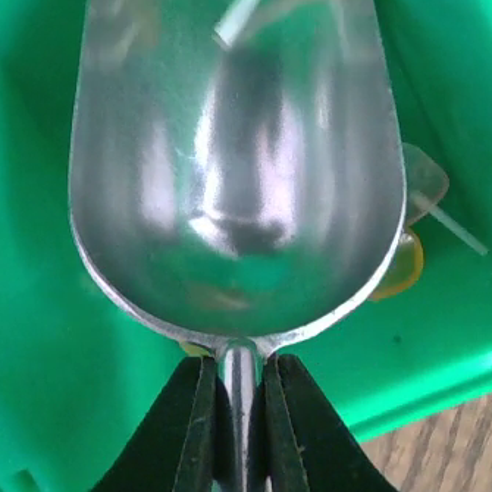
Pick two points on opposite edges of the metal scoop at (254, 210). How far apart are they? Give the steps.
True span ≈ 5.5 cm
Endpoints: (71, 210), (404, 210)
Apparent span = 404 - 71 = 333 px
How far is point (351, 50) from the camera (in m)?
0.11
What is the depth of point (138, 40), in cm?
11.6
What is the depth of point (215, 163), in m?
0.11
